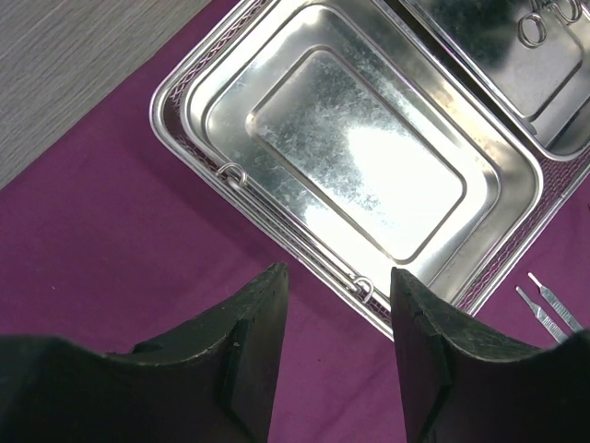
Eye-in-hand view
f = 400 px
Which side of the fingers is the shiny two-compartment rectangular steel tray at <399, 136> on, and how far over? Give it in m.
0.048 m right
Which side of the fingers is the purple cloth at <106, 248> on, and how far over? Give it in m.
0.172 m left
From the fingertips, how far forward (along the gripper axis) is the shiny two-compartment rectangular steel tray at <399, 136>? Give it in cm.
18.1 cm
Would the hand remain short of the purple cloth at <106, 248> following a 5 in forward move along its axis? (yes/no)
No
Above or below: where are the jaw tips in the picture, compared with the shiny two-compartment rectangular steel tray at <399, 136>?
Below
